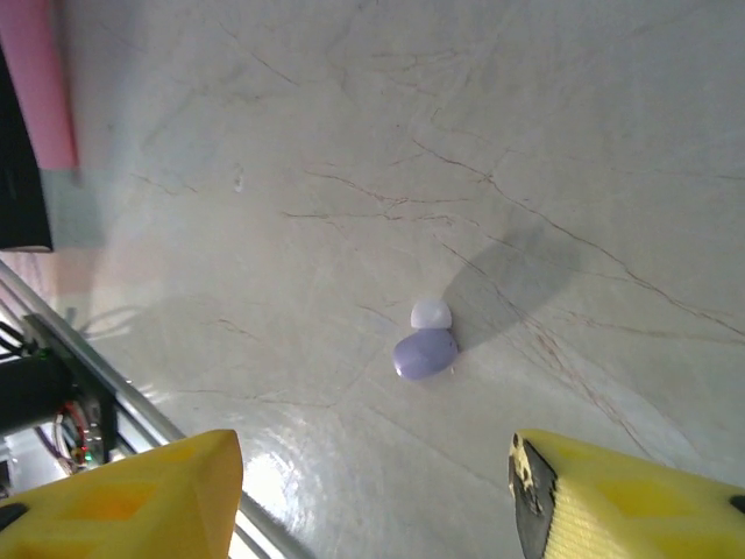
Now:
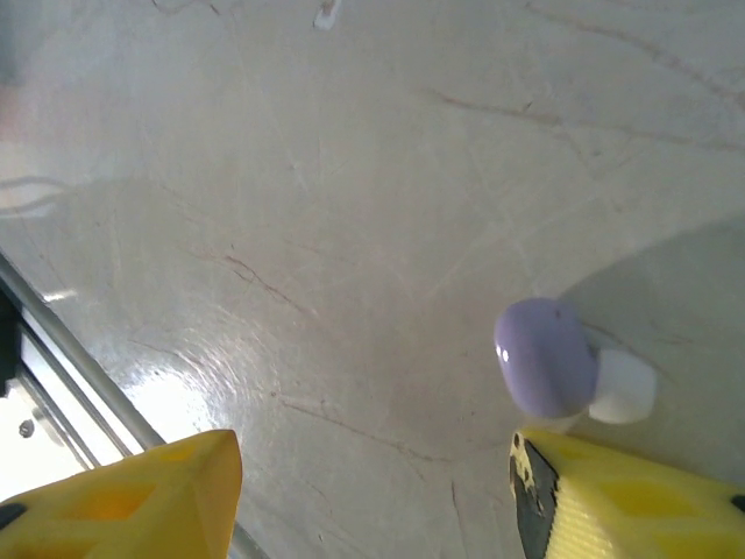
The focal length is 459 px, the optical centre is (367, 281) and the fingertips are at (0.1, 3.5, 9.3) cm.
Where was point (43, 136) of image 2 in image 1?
[123, 279]
